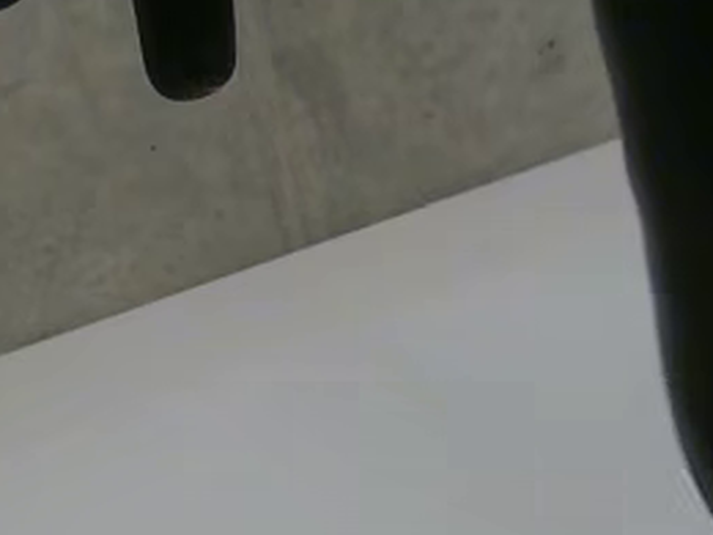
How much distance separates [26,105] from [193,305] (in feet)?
0.484

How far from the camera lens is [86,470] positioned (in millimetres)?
437

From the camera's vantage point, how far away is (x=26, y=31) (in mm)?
588

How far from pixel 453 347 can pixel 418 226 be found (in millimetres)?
202

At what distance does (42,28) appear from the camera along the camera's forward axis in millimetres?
593

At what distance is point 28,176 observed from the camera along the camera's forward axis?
599 mm

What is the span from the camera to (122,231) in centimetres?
63.1

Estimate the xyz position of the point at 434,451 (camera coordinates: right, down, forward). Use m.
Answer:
(0.028, 0.068, 0.401)

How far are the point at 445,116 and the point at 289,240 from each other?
0.445 feet

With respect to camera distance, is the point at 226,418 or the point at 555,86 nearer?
the point at 226,418

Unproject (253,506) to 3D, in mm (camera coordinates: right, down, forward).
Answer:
(-38, 87, 388)

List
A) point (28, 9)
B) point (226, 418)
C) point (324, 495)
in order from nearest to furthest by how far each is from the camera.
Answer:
1. point (324, 495)
2. point (226, 418)
3. point (28, 9)

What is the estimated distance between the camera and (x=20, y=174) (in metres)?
0.597

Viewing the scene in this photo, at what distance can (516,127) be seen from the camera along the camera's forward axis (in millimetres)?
760

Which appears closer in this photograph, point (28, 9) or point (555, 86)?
point (28, 9)

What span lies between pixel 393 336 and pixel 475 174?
26.4cm

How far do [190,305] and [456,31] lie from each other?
25.9 centimetres

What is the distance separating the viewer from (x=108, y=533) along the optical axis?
38.6 centimetres

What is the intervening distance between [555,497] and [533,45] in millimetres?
457

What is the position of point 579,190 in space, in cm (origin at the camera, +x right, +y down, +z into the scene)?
(13.1, -4.5, 67.8)

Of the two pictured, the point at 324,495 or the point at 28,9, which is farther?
the point at 28,9

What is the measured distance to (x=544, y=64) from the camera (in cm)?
76.4

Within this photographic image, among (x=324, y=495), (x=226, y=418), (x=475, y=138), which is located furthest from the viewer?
(x=475, y=138)
